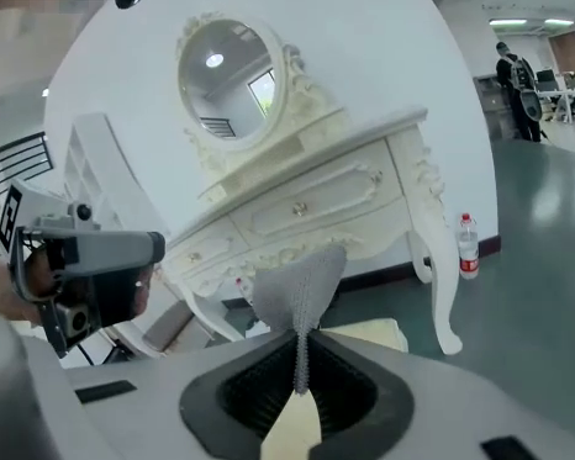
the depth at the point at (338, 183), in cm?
Around 33.0 centimetres.
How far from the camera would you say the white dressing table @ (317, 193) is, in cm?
Around 35.4 centimetres.
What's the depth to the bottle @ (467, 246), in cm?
Around 56.8 centimetres.
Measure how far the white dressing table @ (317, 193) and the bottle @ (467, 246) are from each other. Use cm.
Around 72.6 centimetres.
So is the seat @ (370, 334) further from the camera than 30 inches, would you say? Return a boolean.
False
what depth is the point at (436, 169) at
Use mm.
Around 272 millimetres.
